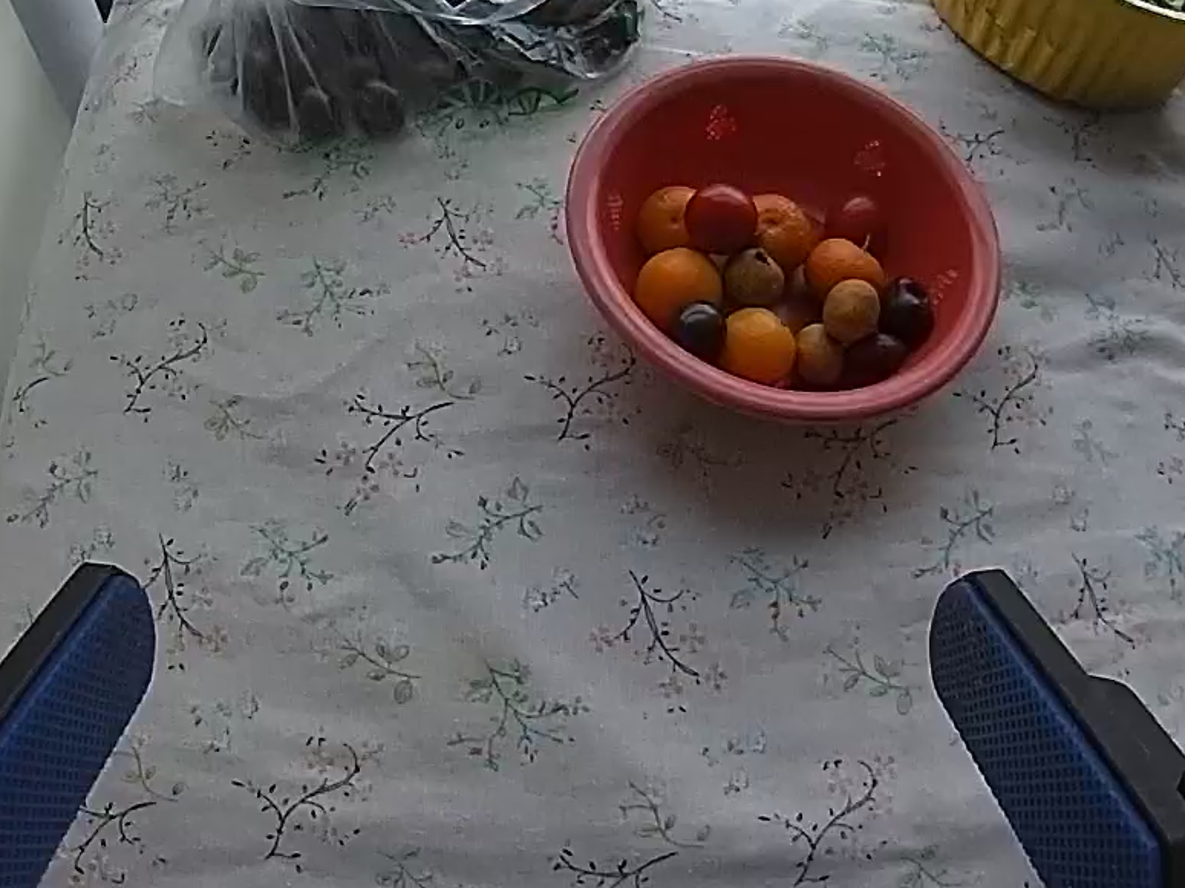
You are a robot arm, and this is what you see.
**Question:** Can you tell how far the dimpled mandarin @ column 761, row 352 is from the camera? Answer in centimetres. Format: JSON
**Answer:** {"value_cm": 39.6}

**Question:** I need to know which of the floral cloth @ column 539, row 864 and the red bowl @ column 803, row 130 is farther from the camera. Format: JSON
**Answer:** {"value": "red bowl"}

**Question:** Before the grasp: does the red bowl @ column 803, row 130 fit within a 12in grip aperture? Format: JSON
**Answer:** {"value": true}

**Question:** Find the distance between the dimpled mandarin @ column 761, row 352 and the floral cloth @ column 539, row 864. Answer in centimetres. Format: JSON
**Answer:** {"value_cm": 22.8}

